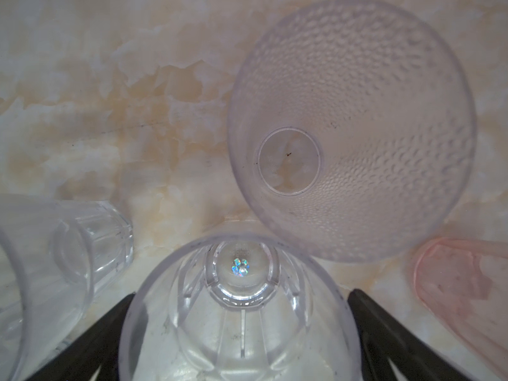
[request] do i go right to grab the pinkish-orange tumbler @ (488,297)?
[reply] yes
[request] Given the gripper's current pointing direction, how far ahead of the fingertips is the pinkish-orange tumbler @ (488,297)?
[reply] 0.8 cm
